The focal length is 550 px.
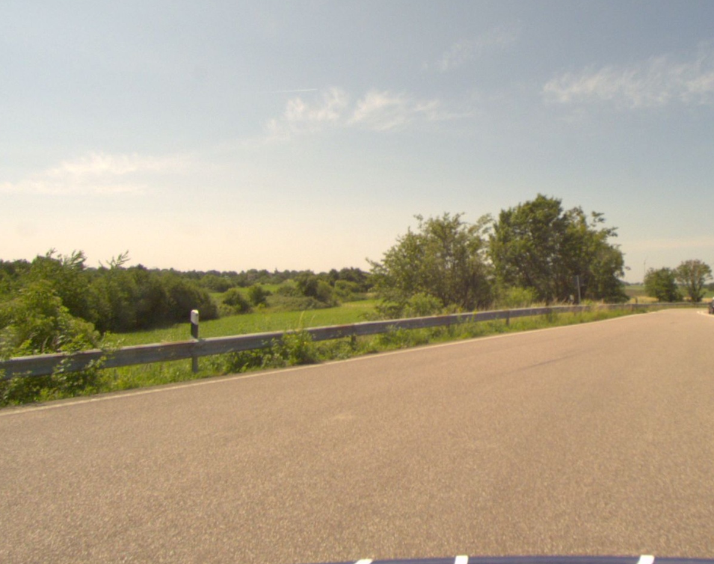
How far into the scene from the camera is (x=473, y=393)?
7.78 m

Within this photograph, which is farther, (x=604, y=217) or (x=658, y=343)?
(x=604, y=217)

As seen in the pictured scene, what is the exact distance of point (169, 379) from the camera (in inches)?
400

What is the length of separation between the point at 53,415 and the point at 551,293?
32048mm

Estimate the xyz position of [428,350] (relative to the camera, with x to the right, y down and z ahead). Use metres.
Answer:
(1.91, 1.70, 13.57)

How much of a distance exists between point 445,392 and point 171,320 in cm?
7277

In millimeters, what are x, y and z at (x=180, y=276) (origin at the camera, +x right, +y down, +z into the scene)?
(-23162, -679, 82572)

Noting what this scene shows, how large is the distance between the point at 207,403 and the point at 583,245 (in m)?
37.8

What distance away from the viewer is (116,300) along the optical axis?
215 feet

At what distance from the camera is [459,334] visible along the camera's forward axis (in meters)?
15.7

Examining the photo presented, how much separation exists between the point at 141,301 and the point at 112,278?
459 centimetres

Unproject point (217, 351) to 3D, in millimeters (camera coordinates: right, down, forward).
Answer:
(-2318, 1238, 10421)

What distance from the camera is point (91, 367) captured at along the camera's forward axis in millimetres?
9113

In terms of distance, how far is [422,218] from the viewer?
1131 inches

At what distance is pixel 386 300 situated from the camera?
2480 cm

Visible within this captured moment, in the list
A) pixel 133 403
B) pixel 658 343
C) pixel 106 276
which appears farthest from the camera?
pixel 106 276

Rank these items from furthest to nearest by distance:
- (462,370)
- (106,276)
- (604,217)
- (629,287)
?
(106,276) → (629,287) → (604,217) → (462,370)

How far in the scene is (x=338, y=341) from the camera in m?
12.5

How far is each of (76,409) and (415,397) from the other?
4.53m

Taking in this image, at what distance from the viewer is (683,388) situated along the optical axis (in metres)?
7.43

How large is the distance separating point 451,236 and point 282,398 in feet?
56.6

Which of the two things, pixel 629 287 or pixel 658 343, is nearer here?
pixel 658 343
